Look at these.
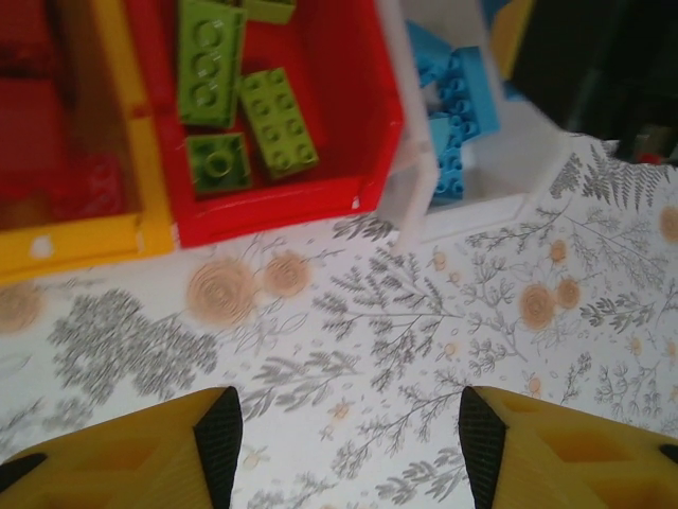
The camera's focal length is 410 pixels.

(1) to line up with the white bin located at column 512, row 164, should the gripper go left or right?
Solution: Right.
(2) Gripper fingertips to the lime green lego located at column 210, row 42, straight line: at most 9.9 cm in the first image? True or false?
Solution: False.
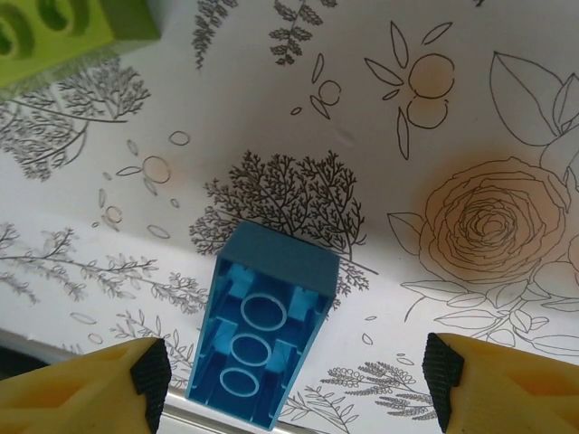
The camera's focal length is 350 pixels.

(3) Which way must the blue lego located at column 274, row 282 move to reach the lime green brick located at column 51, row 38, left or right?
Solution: Left.
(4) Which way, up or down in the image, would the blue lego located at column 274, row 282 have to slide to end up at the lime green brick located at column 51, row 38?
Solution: Up.
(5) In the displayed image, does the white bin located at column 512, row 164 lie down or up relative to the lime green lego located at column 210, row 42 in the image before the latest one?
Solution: Down.
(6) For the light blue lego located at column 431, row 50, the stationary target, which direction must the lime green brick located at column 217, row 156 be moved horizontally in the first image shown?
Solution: Right.
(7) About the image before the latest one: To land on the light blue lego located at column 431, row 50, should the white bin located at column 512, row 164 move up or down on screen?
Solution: Up.
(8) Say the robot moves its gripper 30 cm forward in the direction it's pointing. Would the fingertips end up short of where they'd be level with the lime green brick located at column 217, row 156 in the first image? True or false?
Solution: False.
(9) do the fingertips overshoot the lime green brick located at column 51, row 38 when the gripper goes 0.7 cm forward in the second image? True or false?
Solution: False.
